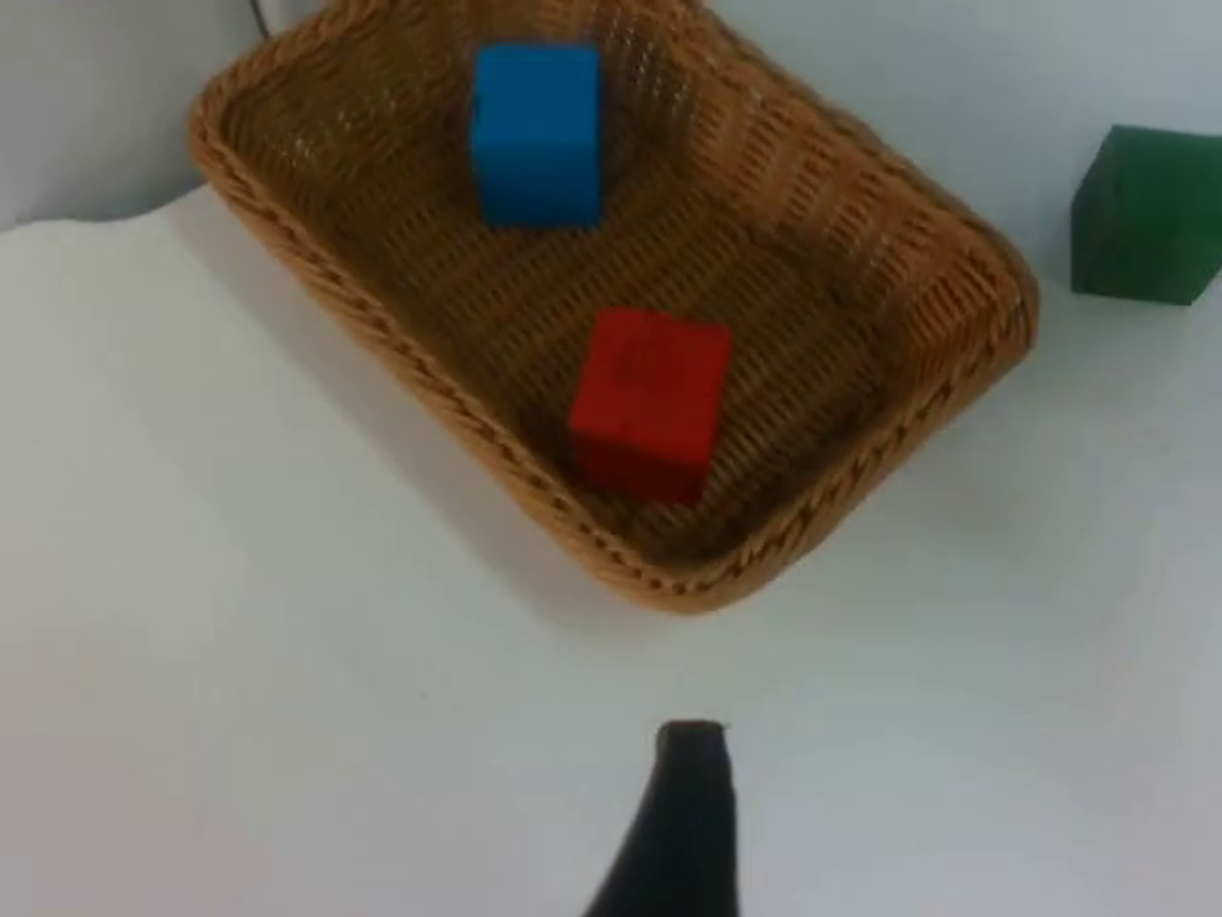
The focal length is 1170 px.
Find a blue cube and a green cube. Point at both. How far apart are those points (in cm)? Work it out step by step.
Blue cube: at (537, 130), depth ≈ 45.0 cm
Green cube: at (1146, 213), depth ≈ 45.1 cm
Gap across the image ≈ 23.4 cm
Depth gap = 45.1 − 45.0 = 0.1 cm
Total distance = √(gap across the image² + depth gap²) = √(23.4² + 0.1²) = 23.4 cm
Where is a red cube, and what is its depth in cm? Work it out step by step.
Pixel: (650, 402)
Opposite edges: (627, 496), (668, 313)
Span in the image = √((668 − 627)² + (496 − 313)²) = 188 px
Physical span ≈ 7.0 cm
Depth = focal length × physical span / span in the image = 1170 × 7.0 / 188 = 43.6 cm
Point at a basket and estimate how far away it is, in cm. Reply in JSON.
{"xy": [955, 251], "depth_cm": 42.9}
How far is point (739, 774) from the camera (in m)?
0.409
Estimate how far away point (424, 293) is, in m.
0.480
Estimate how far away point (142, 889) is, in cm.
39.3
